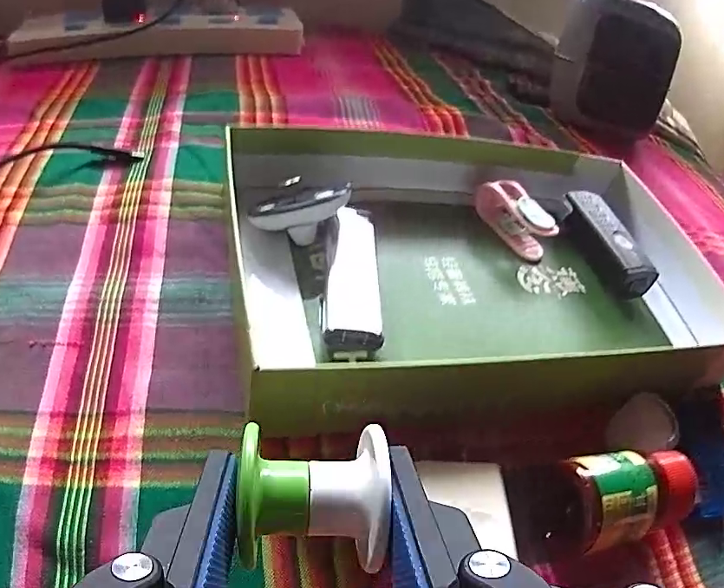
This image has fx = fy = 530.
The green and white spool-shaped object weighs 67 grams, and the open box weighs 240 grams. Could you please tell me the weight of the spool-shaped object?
The spool-shaped object weighs 67 grams.

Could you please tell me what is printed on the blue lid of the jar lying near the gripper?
The jar's lid is red, not blue.

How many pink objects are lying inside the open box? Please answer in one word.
One

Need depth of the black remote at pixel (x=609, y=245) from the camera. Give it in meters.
Roughly 0.254 m from the viewpoint.

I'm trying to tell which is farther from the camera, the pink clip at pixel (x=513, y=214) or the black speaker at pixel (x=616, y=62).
The black speaker, by depth.

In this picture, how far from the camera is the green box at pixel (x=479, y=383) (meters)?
Close to 0.166 m.

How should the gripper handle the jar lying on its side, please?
Grip its body gently so it doesn't roll.

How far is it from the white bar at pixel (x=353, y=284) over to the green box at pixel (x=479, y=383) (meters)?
It comes to 0.068 m.

